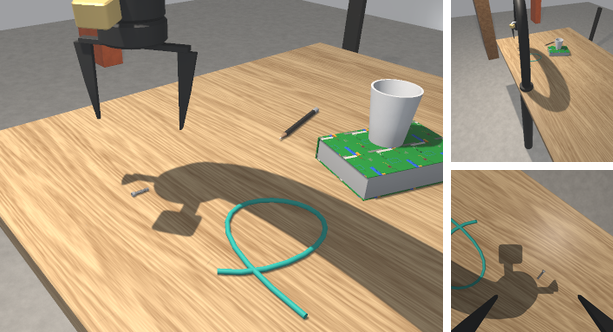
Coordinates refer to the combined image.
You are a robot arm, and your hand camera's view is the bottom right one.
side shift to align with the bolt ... right 0.3 inches
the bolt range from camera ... 9.0 inches
